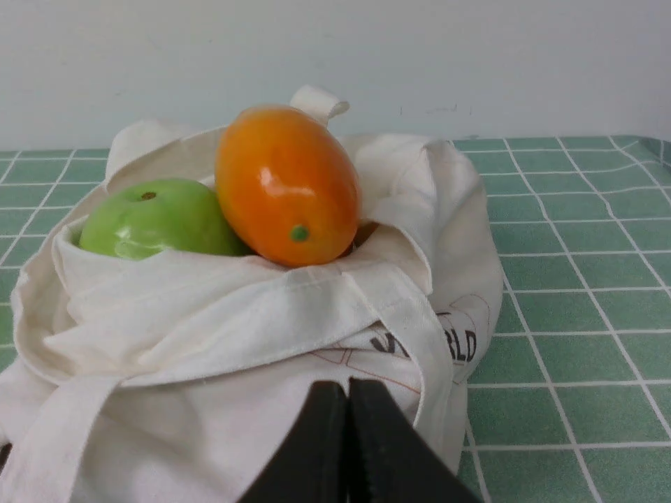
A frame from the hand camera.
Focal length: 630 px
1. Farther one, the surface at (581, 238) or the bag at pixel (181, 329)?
surface at (581, 238)
